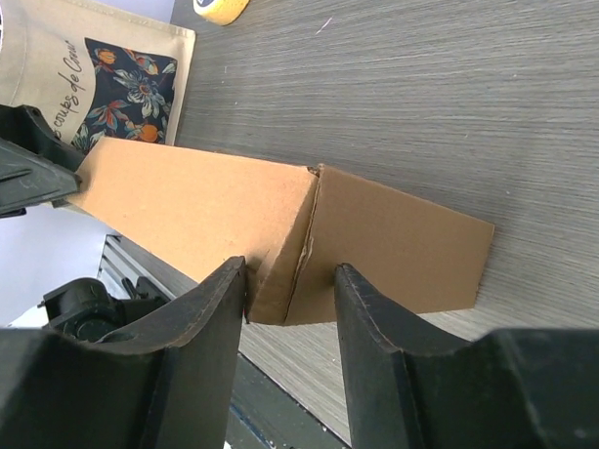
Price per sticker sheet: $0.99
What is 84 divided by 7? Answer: 12
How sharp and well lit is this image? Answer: It is evenly lit and fairly clear, though a little soft in places.
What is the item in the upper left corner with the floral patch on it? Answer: A beige fabric bag or pouch
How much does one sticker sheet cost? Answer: $0.99
Compute the depth of the box at <207, 207> in camera coordinates. Answer in a sentence. Answer: The depth of the box at <207, 207> is 0.174 metres.
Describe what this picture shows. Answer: A folded piece of brown cardboard is between dark gripper fingers above a grey wood-grain surface, with a floral-patterned fabric item and another black gripper at the left.
